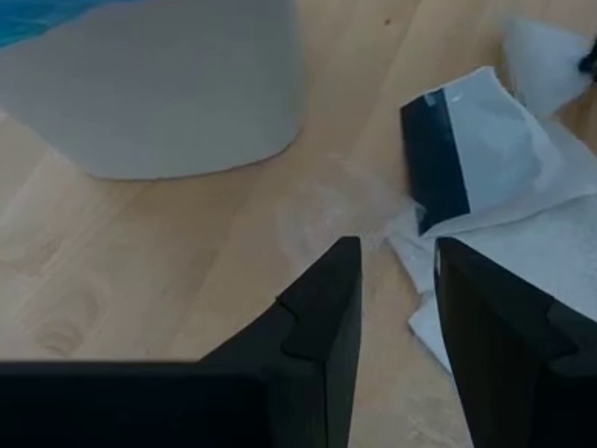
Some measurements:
in-plane offset from the gripper's centerline to the white bin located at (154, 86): Left 9.8 centimeters; up 1.8 centimeters
measured depth of the white bin: 21.3 centimeters
